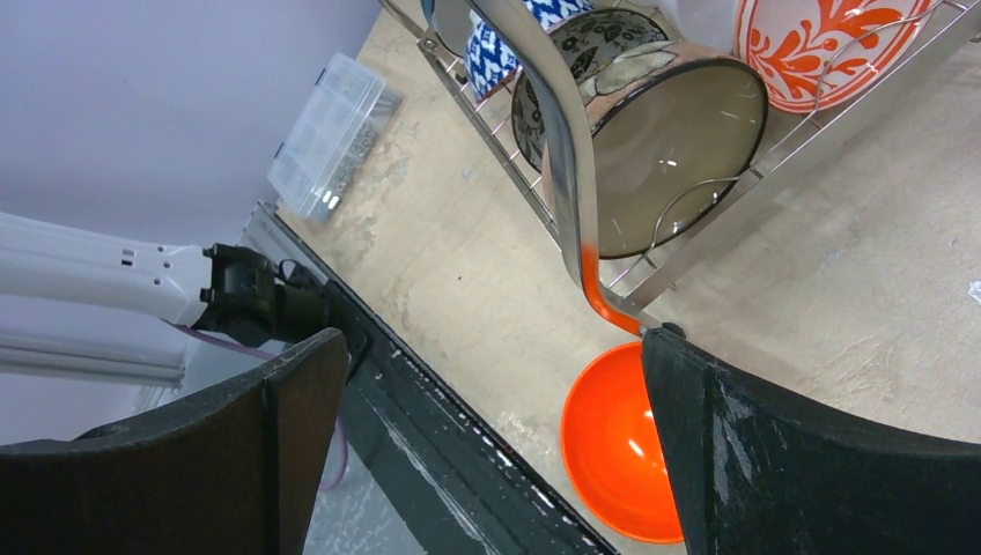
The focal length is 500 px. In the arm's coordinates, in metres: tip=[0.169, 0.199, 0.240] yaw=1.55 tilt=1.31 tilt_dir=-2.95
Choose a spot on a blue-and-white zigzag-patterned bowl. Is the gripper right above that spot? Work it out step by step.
Blue-and-white zigzag-patterned bowl: at (488, 60)
Where the gripper would land: (718, 405)
Offset right in the picture ≈ -0.089 m
Offset up in the picture ≈ 0.235 m
Picture right, in the arm's axes = (cos(yaw), sin(yaw)) = (cos(1.55), sin(1.55)) = (0.021, 1.000)
Picture up, in the arm's axes = (-sin(yaw), cos(yaw)) = (-1.000, 0.021)
Move = offset right × picture right + offset up × picture up = -0.089 × (0.021, 1.000) + 0.235 × (-1.000, 0.021) = (-0.237, -0.084) m
New position = tip + move = (0.169, 0.199) + (-0.237, -0.084) = (-0.068, 0.115) m
Distance to move = √((-0.237)² + (-0.084)²) = 0.251 m
Lined up (within 0.02 m)? 0.251 ≥ 0.02, so no
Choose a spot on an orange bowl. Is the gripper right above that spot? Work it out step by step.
Orange bowl: at (611, 444)
Where the gripper would land: (718, 405)
Offset right in the picture ≈ -0.061 m
Offset up in the picture ≈ -0.023 m
Picture right, in the arm's axes = (cos(yaw), sin(yaw)) = (cos(1.55), sin(1.55)) = (0.021, 1.000)
Picture up, in the arm's axes = (-sin(yaw), cos(yaw)) = (-1.000, 0.021)
Move = offset right × picture right + offset up × picture up = -0.061 × (0.021, 1.000) + (-0.023) × (-1.000, 0.021) = (0.022, -0.061) m
New position = tip + move = (0.169, 0.199) + (0.022, -0.061) = (0.191, 0.138) m
Distance to move = √(0.022² + (-0.061)²) = 0.065 m
Lined up (within 0.02 m)? 0.065 ≥ 0.02, so no
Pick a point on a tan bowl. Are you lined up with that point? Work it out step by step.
Tan bowl: at (676, 97)
Where the gripper would land: (718, 405)
Offset right in the picture ≈ 0.033 m, ignoring height (the point only appears left of the landing spot because of the viewpoint)
Offset up in the picture ≈ 0.145 m
Picture right, in the arm's axes = (cos(yaw), sin(yaw)) = (cos(1.55), sin(1.55)) = (0.021, 1.000)
Picture up, in the arm's axes = (-sin(yaw), cos(yaw)) = (-1.000, 0.021)
Move = offset right × picture right + offset up × picture up = 0.033 × (0.021, 1.000) + 0.145 × (-1.000, 0.021) = (-0.144, 0.036) m
New position = tip + move = (0.169, 0.199) + (-0.144, 0.036) = (0.025, 0.235) m
Distance to move = √((-0.144)² + 0.036²) = 0.148 m
Lined up (within 0.02 m)? 0.148 ≥ 0.02, so no
